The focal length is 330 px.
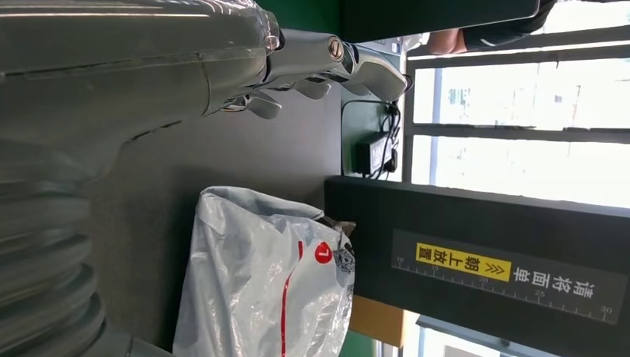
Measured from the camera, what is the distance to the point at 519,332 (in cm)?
29.7

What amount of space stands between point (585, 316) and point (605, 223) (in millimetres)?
80

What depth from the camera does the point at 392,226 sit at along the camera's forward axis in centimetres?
35.5

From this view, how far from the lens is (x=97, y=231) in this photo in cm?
18.7

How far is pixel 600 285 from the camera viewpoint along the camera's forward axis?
258mm

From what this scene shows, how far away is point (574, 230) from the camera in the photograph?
263 mm

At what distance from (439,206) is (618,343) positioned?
0.555 feet

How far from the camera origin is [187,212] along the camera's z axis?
23.9 centimetres

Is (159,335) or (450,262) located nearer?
(159,335)

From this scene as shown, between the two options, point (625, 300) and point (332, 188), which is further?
point (332, 188)

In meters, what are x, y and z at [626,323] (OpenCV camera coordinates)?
(0.240, 0.112, 0.252)

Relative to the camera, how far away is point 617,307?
25.4cm

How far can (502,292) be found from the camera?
0.301m

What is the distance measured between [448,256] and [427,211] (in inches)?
1.87

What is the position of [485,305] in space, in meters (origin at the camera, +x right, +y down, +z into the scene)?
(0.162, 0.120, 0.312)

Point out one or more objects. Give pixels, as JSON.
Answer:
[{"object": "package", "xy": [260, 286]}]

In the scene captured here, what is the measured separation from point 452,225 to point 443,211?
0.050ft
